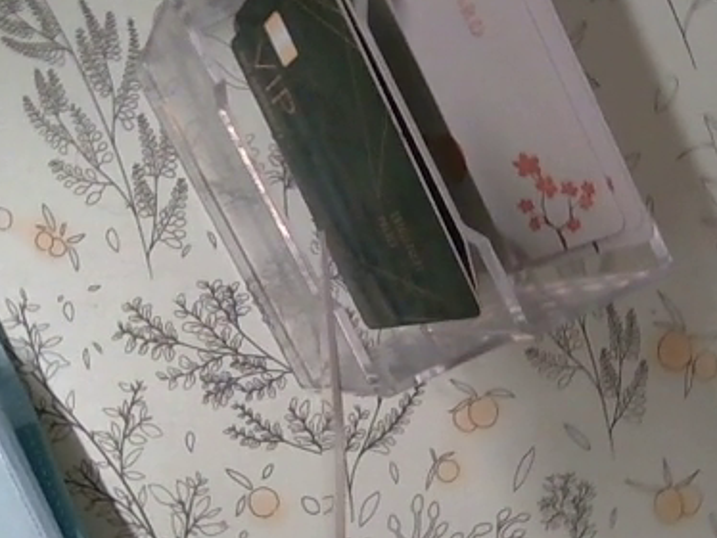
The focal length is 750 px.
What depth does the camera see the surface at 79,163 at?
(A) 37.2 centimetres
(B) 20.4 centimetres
B
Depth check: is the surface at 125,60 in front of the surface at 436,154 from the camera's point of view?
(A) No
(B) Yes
A
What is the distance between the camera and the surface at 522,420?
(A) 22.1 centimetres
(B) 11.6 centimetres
A
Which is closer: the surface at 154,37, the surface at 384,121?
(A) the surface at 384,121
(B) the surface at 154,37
A
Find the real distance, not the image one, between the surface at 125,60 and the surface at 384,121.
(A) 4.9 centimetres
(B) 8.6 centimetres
B
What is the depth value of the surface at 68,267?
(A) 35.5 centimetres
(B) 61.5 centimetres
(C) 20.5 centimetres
C
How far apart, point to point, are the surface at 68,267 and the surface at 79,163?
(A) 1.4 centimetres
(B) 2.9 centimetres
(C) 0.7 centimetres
B
